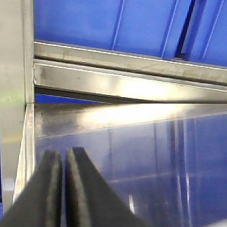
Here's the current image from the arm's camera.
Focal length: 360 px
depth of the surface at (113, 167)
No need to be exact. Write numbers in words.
eighteen inches
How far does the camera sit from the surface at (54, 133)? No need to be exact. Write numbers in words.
twenty-one inches
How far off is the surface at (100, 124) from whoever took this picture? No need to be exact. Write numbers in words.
twenty-two inches
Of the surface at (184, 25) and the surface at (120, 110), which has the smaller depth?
the surface at (120, 110)
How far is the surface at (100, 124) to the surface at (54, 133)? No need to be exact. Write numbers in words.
three inches
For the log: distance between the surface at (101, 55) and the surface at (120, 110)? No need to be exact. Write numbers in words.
four inches
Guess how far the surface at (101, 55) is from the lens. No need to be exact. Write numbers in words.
twenty-six inches
